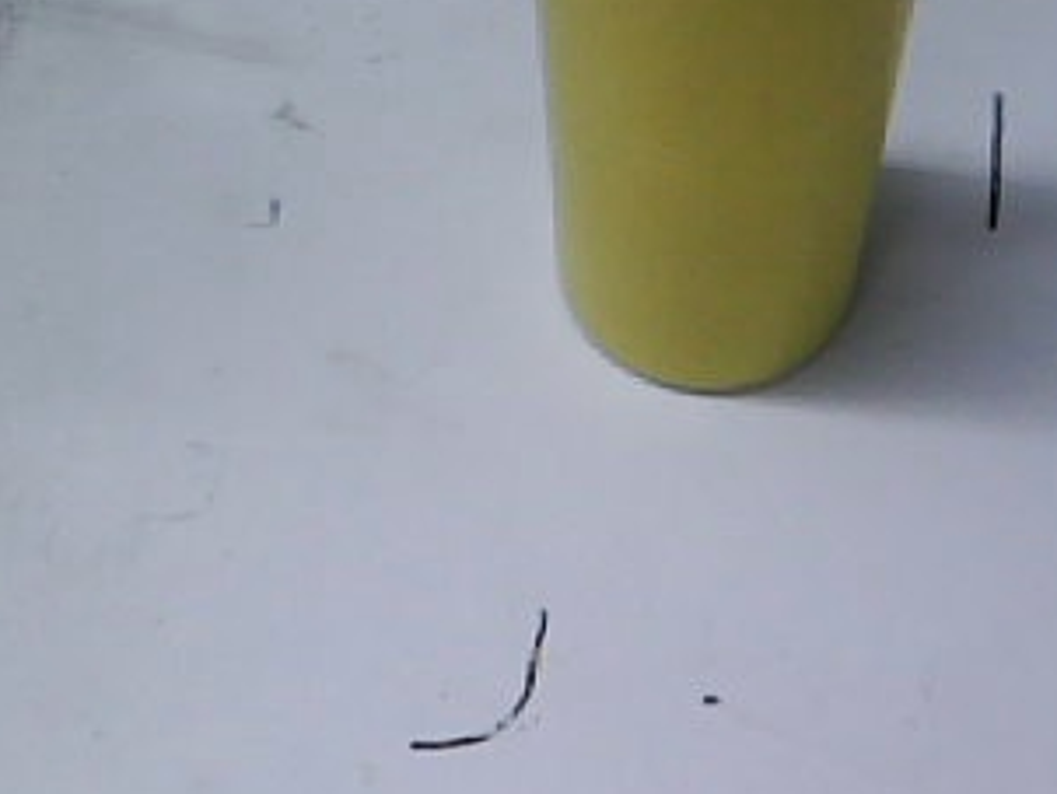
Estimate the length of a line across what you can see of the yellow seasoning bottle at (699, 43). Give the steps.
True span ≈ 5.9 cm
Edges: (544, 43), (901, 43)
Span in pixels = 901 - 544 = 357 px
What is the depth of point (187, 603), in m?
0.328
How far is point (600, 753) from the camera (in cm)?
32.1
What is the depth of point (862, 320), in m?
0.367
